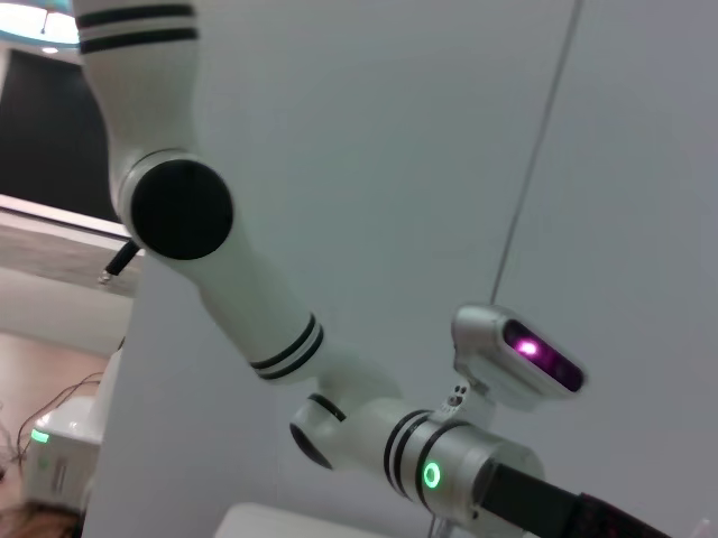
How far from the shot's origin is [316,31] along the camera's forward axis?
721 millimetres

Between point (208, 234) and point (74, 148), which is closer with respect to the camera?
point (208, 234)

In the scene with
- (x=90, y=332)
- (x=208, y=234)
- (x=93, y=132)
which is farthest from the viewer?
(x=93, y=132)

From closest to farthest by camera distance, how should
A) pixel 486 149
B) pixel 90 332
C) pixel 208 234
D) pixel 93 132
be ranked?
pixel 208 234
pixel 486 149
pixel 90 332
pixel 93 132

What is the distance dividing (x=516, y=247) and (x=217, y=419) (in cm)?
38.3

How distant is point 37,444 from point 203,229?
1.911 m

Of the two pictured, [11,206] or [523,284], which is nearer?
[523,284]

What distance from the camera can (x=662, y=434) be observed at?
0.752m

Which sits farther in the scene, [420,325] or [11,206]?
[11,206]

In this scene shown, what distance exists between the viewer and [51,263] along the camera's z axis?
5204mm

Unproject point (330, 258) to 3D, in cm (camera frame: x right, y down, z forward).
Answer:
(-4.0, -1.4, 74.2)

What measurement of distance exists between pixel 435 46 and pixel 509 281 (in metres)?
0.263

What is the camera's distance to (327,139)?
73.0 centimetres

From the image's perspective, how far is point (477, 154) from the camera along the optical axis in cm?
72.9

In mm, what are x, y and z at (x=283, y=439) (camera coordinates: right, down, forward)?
(-94, 189, 764)

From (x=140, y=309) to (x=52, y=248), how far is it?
5.169 m

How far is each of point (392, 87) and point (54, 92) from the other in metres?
5.366

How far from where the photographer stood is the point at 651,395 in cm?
74.8

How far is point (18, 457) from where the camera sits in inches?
95.82

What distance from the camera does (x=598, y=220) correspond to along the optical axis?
28.75 inches

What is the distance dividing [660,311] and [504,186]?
21.4 centimetres

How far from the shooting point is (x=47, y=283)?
15.706ft

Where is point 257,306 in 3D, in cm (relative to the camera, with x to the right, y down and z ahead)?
(-7.1, 2.3, 44.1)
